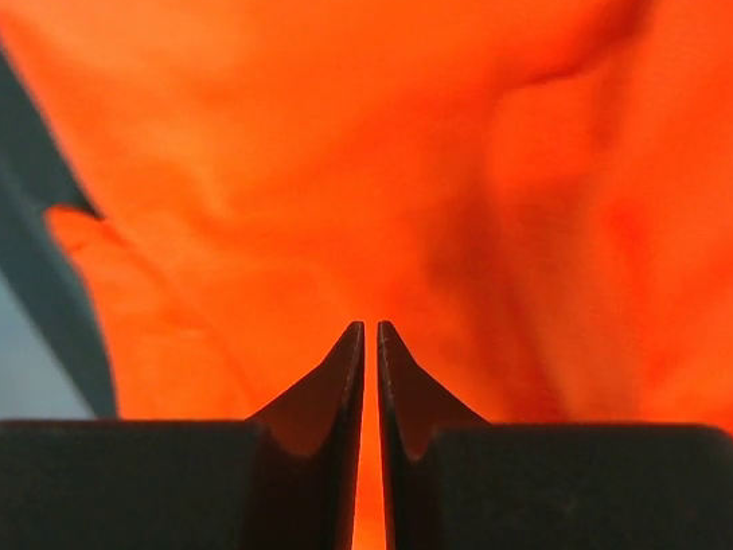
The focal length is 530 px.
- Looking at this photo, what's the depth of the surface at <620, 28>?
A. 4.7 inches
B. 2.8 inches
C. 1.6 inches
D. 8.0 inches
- A. 4.7 inches
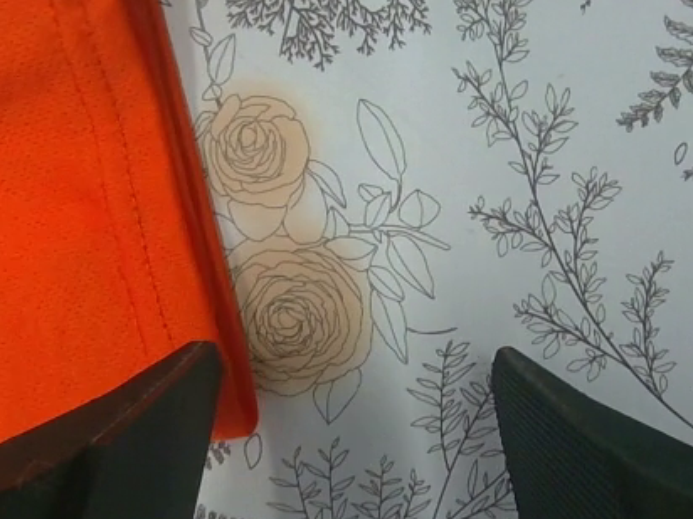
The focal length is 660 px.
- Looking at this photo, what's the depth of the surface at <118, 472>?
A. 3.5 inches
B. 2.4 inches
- A. 3.5 inches
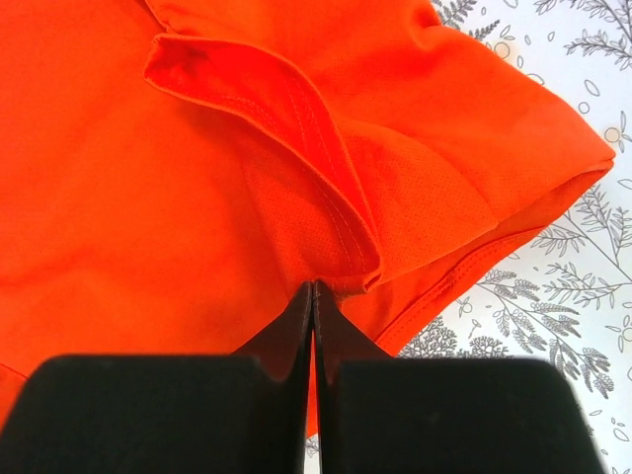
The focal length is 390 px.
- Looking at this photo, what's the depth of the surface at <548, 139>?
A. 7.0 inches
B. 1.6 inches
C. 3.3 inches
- A. 7.0 inches
